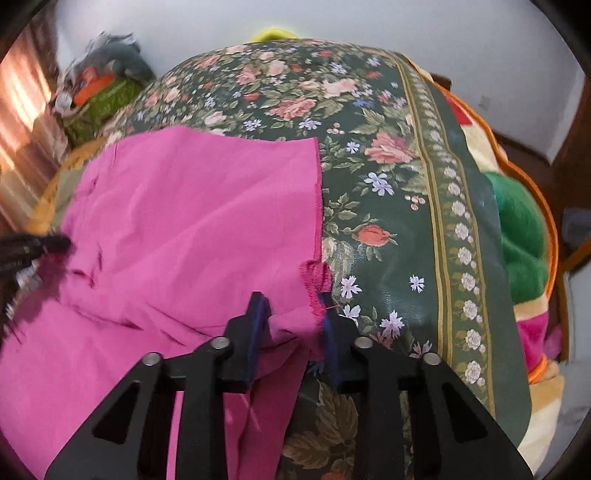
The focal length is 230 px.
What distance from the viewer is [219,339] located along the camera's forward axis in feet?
0.26

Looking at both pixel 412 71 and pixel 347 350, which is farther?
pixel 412 71

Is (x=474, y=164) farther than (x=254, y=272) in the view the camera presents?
Yes

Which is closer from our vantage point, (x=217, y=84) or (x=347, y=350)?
(x=347, y=350)

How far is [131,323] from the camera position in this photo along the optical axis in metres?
0.12

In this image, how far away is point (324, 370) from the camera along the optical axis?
103 millimetres

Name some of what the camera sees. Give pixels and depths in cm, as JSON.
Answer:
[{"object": "dark green floral bedspread", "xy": [388, 177], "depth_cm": 16.7}]

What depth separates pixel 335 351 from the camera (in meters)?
0.08

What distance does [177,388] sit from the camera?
6.3cm

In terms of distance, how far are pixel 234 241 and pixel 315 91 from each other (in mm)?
285

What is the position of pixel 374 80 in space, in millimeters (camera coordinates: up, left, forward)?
(239, -124, 249)

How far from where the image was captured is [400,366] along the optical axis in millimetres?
65

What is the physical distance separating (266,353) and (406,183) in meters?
0.16

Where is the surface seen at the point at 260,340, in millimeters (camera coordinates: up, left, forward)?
(-41, 12, 92)

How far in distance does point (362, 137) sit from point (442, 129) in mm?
96

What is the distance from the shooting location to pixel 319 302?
0.349 feet

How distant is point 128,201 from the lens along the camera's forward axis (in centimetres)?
17.3

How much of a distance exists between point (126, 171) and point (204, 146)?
0.307 feet
